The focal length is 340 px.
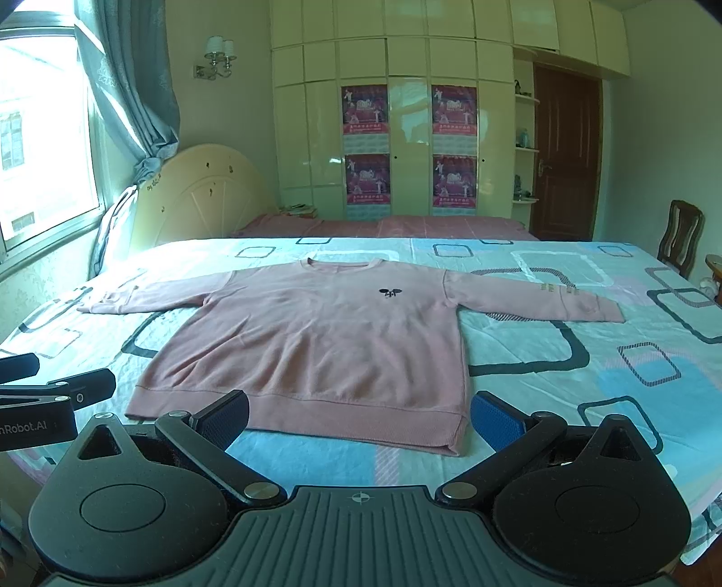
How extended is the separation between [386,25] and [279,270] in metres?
2.689

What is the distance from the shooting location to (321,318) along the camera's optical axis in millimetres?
584

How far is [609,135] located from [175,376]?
4.111 m

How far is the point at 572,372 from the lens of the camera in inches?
15.89

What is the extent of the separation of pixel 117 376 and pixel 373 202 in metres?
2.788

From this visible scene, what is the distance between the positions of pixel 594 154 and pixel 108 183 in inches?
161.54

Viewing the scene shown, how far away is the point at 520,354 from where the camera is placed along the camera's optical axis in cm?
45.7

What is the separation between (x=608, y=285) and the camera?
63.3 centimetres

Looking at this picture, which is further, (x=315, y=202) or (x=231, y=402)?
(x=315, y=202)

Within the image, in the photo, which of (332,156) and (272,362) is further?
(332,156)

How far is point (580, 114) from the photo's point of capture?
2.488 m

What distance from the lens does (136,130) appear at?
1028mm

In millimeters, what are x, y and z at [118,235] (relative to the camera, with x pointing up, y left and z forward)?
(308, 983, 1081)

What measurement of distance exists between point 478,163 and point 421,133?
0.564 m

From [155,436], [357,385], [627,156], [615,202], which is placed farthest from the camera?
[615,202]

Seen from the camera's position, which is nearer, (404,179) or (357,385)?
(357,385)

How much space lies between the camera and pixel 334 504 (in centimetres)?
5.4

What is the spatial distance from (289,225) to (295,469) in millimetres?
2196

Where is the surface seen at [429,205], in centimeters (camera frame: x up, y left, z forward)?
(96.4, -62.6, 289.2)

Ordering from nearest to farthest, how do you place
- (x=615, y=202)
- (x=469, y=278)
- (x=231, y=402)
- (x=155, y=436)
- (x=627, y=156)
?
1. (x=155, y=436)
2. (x=231, y=402)
3. (x=469, y=278)
4. (x=627, y=156)
5. (x=615, y=202)

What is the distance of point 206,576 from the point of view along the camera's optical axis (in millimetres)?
33

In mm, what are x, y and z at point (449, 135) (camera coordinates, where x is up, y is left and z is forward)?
(1521, -769, 2545)

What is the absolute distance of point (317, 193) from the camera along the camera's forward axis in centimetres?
296.4
